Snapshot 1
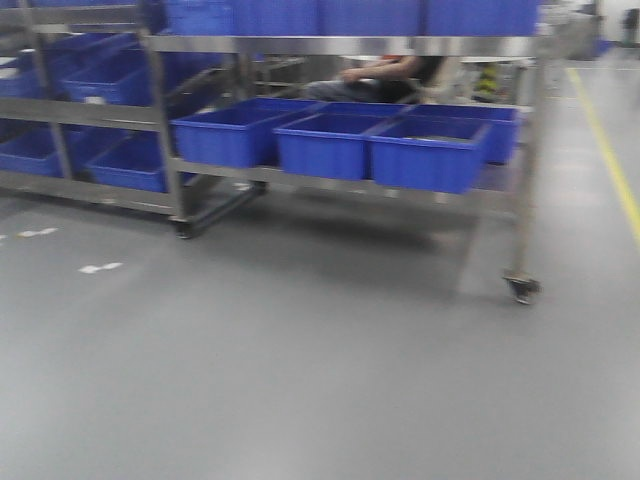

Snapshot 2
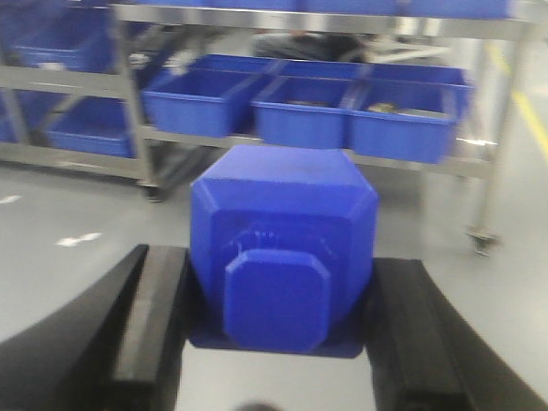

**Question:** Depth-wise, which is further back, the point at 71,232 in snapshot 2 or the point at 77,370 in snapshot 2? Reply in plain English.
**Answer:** Between the point at 77,370 in snapshot 2 and the point at 71,232 in snapshot 2, the one that lies farther from the camera is the point at 71,232 in snapshot 2.

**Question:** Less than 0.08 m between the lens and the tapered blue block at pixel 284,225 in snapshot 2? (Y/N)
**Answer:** N

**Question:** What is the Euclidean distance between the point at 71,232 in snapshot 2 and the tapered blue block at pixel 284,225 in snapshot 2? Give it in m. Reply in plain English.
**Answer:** The segment joining the point at 71,232 in snapshot 2 and the tapered blue block at pixel 284,225 in snapshot 2 has a length of 2.05 m.

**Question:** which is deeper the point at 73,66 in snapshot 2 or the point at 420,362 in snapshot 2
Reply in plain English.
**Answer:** Of the point at 73,66 in snapshot 2 and the point at 420,362 in snapshot 2, the more distant from the viewpoint is the point at 73,66 in snapshot 2.

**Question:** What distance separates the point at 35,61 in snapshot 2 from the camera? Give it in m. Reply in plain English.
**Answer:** The point at 35,61 in snapshot 2 sits 1.95 m from the camera.

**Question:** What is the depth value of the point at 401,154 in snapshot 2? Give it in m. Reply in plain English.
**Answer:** The z-distance from the camera to the point at 401,154 in snapshot 2 is 1.58 m.

